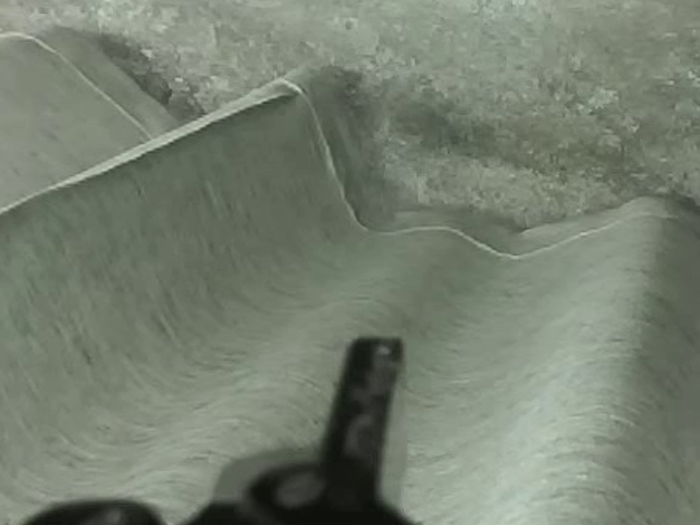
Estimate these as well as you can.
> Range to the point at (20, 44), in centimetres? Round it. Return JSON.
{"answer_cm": 148}
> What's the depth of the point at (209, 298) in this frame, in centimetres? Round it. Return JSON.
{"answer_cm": 104}
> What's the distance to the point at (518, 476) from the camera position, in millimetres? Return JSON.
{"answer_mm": 681}
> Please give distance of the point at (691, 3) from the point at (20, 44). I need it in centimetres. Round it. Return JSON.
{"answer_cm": 85}
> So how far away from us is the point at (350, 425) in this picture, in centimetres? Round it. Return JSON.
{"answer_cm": 13}
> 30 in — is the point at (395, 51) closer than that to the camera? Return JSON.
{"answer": false}
